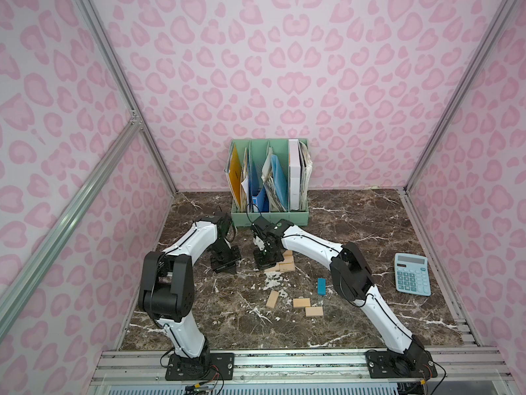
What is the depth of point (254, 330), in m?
0.82
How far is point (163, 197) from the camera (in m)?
1.20
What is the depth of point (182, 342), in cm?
58.1
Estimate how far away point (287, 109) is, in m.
0.97
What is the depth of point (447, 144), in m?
1.00
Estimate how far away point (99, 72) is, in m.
0.78
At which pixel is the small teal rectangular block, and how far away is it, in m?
(322, 283), 0.916 m
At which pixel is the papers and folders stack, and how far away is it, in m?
(261, 180), 0.957 m
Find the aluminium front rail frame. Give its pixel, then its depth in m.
(125, 371), 0.752 m
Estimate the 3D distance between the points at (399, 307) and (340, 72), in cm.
85.4
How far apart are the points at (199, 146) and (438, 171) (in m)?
1.05
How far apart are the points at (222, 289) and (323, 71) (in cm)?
86.7
